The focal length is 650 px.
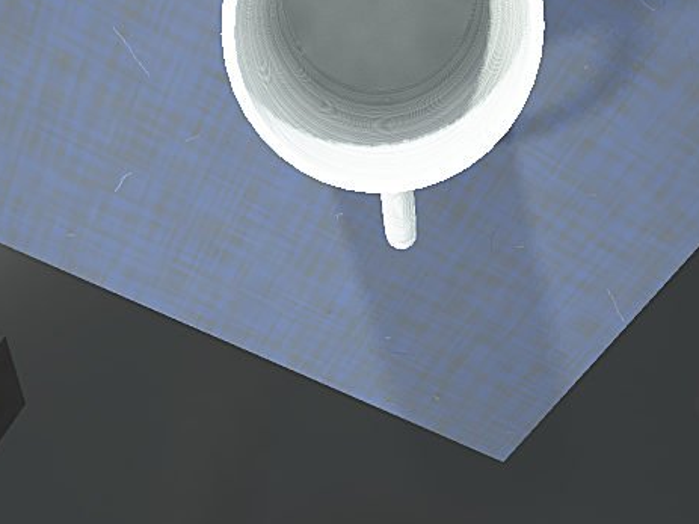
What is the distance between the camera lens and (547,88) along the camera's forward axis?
0.264 metres

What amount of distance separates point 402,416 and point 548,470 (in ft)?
0.313

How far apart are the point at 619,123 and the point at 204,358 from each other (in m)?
0.229

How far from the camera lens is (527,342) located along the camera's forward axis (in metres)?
0.326

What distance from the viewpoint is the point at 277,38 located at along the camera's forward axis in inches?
8.62

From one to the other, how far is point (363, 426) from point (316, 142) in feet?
0.699

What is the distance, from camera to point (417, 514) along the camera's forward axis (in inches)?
15.46

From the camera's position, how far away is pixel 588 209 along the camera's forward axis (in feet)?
0.949

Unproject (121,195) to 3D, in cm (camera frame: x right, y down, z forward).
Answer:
(-10.2, -3.0, 29.4)

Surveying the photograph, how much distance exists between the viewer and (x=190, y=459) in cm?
37.6

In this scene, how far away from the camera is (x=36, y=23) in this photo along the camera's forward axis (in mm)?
259

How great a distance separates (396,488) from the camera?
383 millimetres

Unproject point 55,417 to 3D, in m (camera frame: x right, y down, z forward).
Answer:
(-0.162, 0.085, 0.363)

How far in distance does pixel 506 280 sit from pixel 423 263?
0.041m
